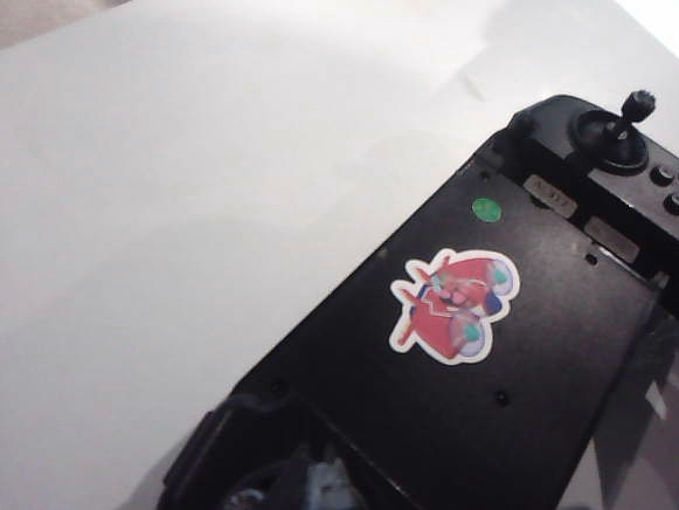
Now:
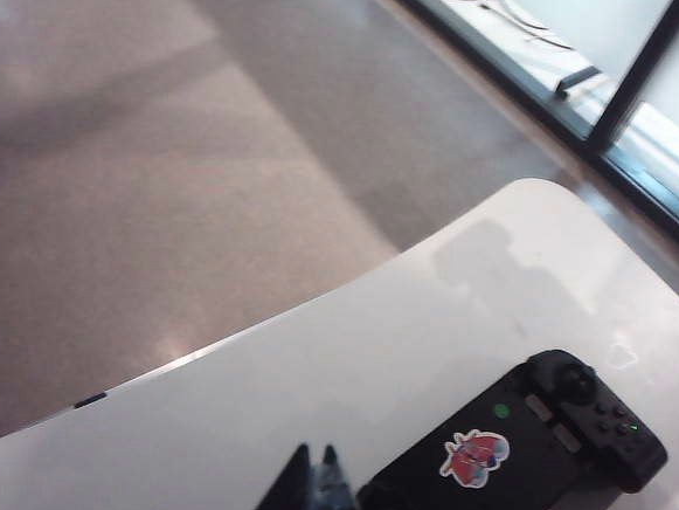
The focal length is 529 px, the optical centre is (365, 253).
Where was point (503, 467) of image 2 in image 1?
[516, 310]
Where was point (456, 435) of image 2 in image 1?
[411, 266]
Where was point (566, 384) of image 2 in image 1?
[593, 142]
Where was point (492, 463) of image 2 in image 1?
[494, 307]
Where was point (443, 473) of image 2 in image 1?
[398, 345]
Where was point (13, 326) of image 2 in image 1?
out of view
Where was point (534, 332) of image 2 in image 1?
[495, 94]
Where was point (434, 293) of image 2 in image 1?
[314, 35]
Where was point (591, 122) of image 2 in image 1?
out of view
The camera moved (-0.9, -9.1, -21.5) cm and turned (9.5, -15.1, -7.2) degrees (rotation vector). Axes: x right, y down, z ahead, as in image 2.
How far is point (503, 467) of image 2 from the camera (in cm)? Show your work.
Same point in image 1: (516, 310)
Lens distortion: small
With the camera's turn undone = (516, 310) rotated by (-9.5, 15.1, 7.2) degrees = (676, 446)
Disparity in x = 676 - 503 = 173 px
Pixels from centre = 676 - 365 = 311 px
Depth = (focal length * move right - pixels from centre * move ahead) / disparity = (529 * (-0.9) - 311 * (-21.5)) / 173 = (-476.1 - (-6686.5)) / 173 = 6210.4 / 173 = 35.9 cm
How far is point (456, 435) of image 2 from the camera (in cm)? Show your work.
Same point in image 1: (411, 266)
Lens distortion: small
With the camera's turn undone = (411, 266) rotated by (-9.5, 15.1, 7.2) degrees = (553, 374)
Disparity in x = 553 - 456 = 97 px
Pixels from centre = 553 - 365 = 188 px
Depth = (focal length * move right - pixels from centre * move ahead) / disparity = (529 * (-0.9) - 188 * (-21.5)) / 97 = (-476.1 - (-4042)) / 97 = 3565.9 / 97 = 36.8 cm
